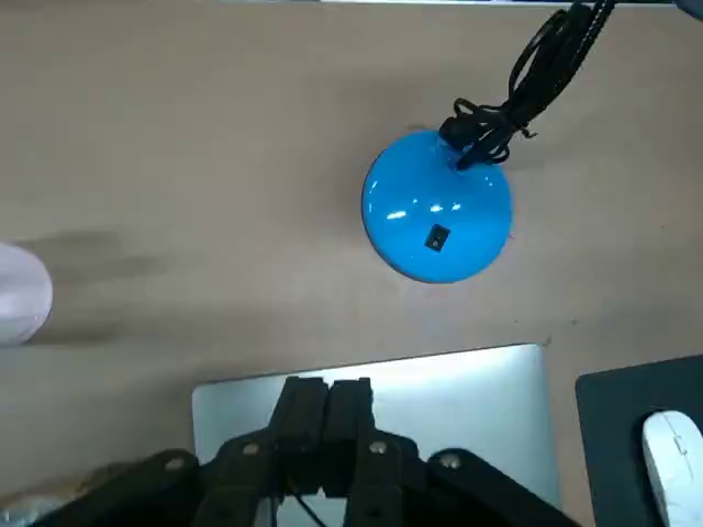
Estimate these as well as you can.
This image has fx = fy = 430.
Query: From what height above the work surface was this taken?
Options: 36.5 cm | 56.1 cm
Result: 36.5 cm
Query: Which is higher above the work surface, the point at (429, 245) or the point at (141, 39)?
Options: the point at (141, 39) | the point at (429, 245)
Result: the point at (429, 245)
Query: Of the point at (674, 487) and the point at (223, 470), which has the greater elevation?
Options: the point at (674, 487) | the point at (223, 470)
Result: the point at (223, 470)
